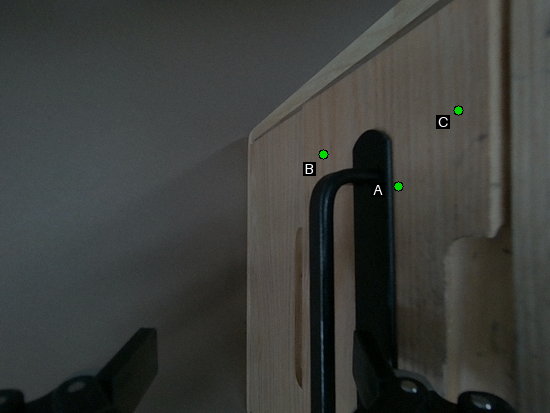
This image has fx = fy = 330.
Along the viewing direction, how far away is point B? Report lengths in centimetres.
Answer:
23.1 cm.
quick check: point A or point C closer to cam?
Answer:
Point C.
